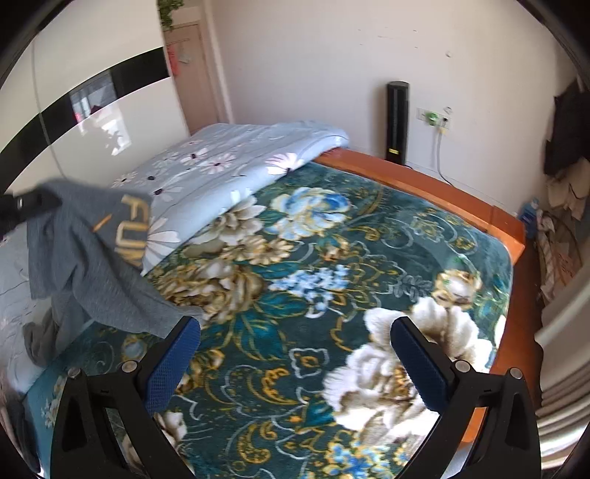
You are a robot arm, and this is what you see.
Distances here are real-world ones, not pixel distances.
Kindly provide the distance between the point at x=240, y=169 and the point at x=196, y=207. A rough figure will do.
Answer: 7 in.
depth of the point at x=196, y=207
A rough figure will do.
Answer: 21 in.
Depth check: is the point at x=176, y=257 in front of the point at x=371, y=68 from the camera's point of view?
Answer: Yes.
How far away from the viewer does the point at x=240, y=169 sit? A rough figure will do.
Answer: 25 in.
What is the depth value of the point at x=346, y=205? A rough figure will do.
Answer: 21 in.
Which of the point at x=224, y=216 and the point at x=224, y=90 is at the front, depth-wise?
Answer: The point at x=224, y=216.
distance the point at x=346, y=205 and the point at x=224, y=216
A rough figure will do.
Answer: 12 in.
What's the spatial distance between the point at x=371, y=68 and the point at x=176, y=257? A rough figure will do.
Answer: 66 in.
